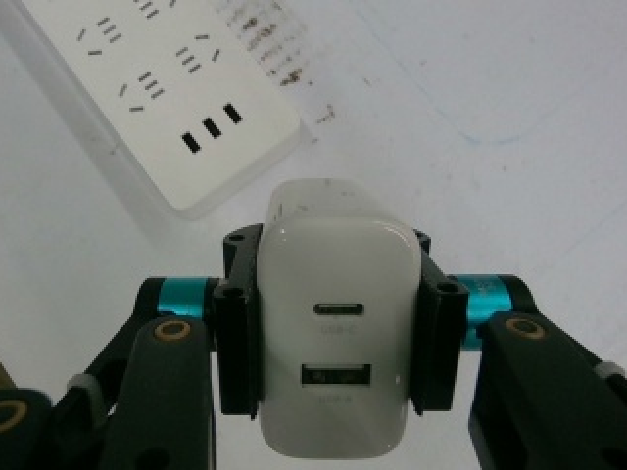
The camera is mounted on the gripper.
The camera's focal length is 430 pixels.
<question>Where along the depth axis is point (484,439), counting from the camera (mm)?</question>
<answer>73 mm</answer>
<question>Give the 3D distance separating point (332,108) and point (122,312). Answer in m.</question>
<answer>0.175 m</answer>
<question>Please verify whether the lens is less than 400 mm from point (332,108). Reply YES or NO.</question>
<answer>YES</answer>
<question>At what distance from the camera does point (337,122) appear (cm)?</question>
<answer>26.6 cm</answer>
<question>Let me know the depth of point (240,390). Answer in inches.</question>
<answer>3.2 in</answer>
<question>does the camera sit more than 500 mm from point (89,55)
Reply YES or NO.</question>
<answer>NO</answer>
